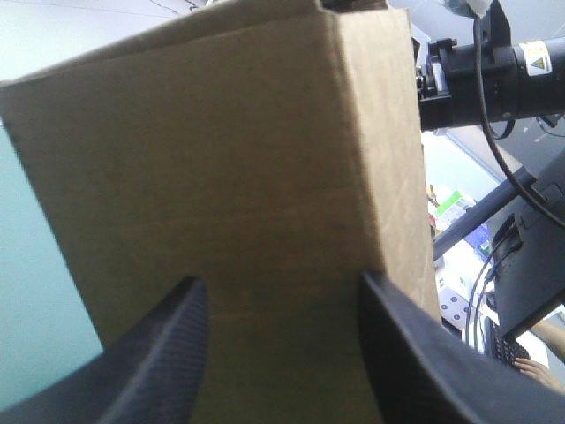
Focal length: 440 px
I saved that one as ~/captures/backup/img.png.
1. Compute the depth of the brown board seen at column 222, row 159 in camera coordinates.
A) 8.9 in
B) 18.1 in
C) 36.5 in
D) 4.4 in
D)
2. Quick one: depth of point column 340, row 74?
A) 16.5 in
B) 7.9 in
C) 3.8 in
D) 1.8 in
C)
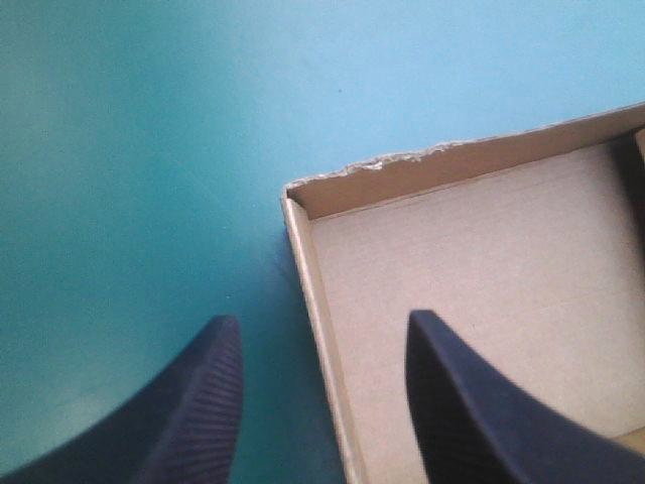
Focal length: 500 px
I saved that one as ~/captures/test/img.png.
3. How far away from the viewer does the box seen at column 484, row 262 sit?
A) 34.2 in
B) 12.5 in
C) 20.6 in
B)
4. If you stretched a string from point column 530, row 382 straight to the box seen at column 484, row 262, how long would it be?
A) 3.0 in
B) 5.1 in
A)
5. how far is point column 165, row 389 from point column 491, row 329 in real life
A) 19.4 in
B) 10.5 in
B)
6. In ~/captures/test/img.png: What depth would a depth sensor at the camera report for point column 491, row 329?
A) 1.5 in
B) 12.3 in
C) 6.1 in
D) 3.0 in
B)
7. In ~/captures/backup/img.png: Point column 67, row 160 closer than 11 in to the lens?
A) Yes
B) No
A)
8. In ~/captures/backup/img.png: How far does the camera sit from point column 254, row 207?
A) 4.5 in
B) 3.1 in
A)
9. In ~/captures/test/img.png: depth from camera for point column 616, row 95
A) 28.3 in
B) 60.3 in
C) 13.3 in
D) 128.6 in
C)
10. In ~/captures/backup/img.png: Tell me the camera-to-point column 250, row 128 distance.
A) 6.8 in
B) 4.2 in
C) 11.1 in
B)
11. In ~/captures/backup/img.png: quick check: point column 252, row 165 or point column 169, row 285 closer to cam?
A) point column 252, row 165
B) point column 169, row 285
A)
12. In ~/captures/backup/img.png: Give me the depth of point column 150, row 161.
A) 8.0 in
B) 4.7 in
B)
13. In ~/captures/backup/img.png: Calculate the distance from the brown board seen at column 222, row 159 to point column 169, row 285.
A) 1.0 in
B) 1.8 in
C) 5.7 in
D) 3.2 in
B)
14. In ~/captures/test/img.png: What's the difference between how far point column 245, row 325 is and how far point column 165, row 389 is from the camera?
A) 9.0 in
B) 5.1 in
A)
